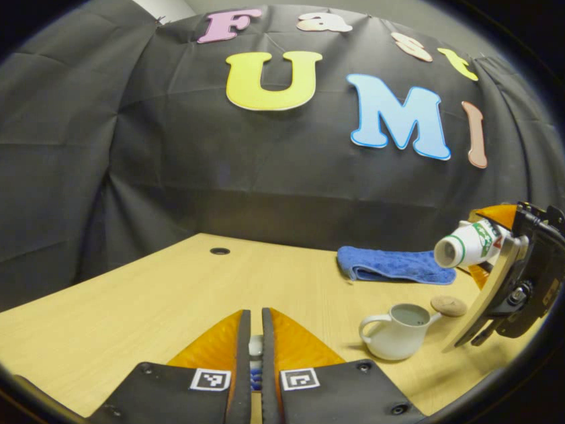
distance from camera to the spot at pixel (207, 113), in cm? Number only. 67.2
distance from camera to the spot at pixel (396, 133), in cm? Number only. 63.0
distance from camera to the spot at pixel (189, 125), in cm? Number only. 68.1
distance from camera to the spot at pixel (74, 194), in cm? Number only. 51.4
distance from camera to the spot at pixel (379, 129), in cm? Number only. 64.1
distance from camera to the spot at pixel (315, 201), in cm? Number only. 71.2
